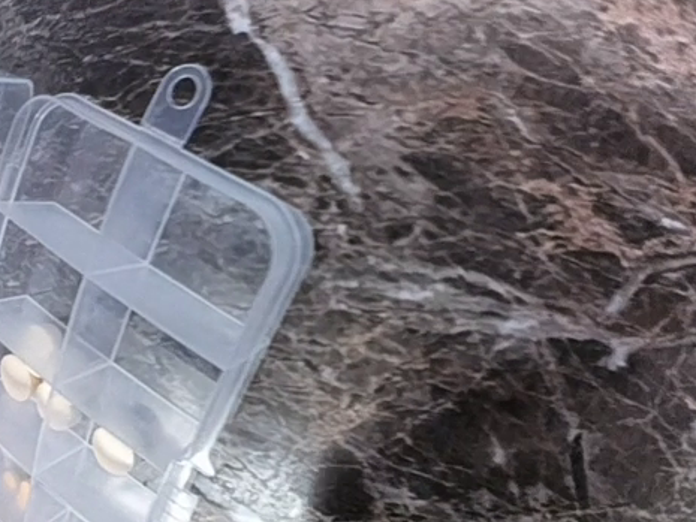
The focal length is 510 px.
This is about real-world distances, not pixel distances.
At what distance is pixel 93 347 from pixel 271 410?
0.146 ft

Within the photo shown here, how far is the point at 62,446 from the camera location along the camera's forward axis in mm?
111

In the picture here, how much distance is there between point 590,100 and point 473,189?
0.088ft

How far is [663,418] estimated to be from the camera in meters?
0.08

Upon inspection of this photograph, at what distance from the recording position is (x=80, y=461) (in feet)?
0.36

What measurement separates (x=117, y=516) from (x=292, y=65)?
0.371 ft

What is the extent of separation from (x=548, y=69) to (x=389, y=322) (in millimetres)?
54

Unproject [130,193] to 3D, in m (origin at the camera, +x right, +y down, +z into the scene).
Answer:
(-0.045, -0.014, 0.100)

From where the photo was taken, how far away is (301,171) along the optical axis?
0.09 m

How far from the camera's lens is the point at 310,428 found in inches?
3.80

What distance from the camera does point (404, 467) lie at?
0.306 ft

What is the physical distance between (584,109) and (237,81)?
64 millimetres

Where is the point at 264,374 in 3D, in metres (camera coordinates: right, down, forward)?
(-0.016, 0.022, 0.098)

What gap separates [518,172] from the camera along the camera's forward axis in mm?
85

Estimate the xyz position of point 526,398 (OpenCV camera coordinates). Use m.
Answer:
(0.033, 0.025, 0.087)

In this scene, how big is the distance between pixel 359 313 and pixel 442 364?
18 mm

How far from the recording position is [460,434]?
90mm

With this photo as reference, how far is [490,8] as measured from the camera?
0.272 feet
